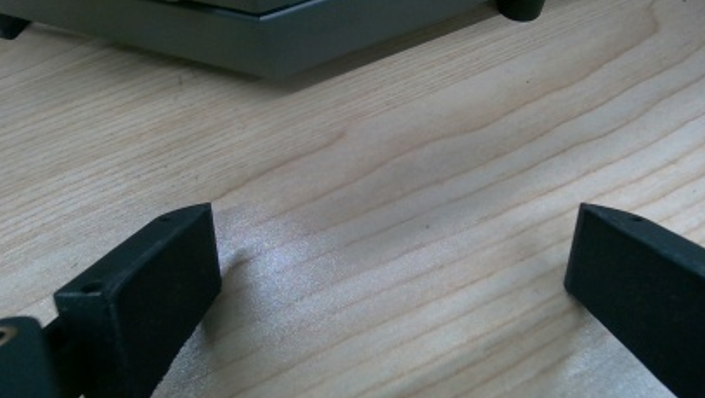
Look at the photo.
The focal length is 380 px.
Camera-to-point at (182,203) range? (Unit: millimetres)
=> 147 mm
Work out how far the point at (439,147) is from the camera's viewpoint. (Unit: millimetres)
=> 157 mm
What's the distance between the point at (167,26) and the point at (608,357)? (Unit: millimetres)
=> 201 mm
How far is the point at (302,170) from where the picture was taken? (Unit: millimetres)
=> 153 mm
which one closer to camera, the point at (167,26) or the point at (16,305)?
=> the point at (16,305)
